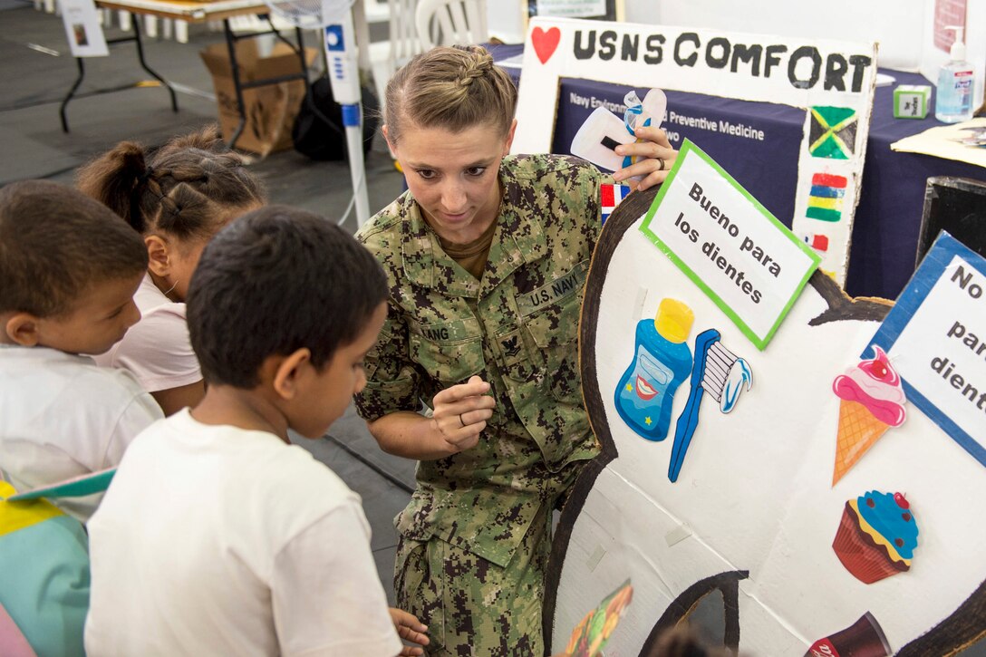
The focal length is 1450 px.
Input: Is the cupcake cutout near x=876, y=536's width under 0.06 m? True or false?
Output: false
Input: closer to camera: the camouflage uniform trousers or the ice cream cone cutout near x=865, y=409?
Output: ice cream cone cutout
Input: For the log: distance between the cupcake cutout near x=876, y=536 and the hand sanitizer dispenser near x=954, y=84? I need it in meters. No need to be exact. Digits only.
Output: 1.4
Input: For a two-finger grasp, how wide is the ice cream cone cutout near x=865, y=409? I need it in meters. No need to be exact. Digits only.
Output: 0.1
Input: I'm wondering whether the hand sanitizer dispenser is less wide than 0.1 m. True or false?
Output: true
